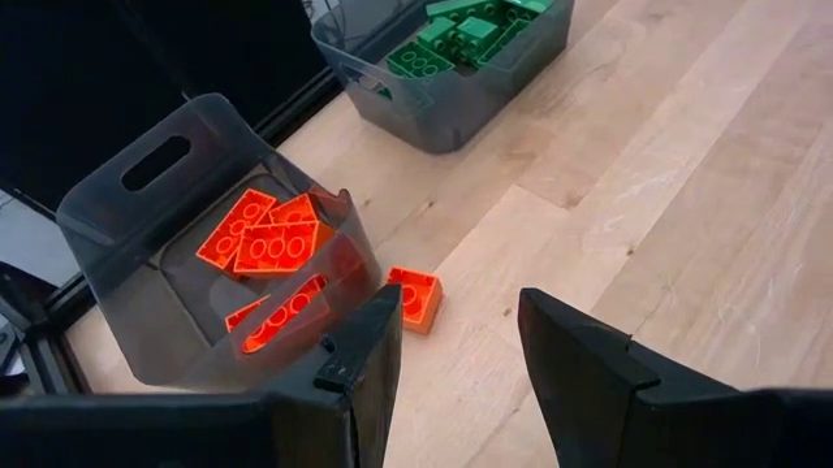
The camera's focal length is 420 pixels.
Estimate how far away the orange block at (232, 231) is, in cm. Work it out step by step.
Physical size ≈ 6.2 cm
Endpoints: (212, 264), (258, 192)
Size in pixels = sqrt((258 - 212)^2 + (264 - 192)^2) = 85 px
Depth = focal length * physical size / size in pixels = 420 * 6.2 / 85 = 30.6 cm
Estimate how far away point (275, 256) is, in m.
0.288
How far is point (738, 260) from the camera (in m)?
0.241
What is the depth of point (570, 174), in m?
0.298
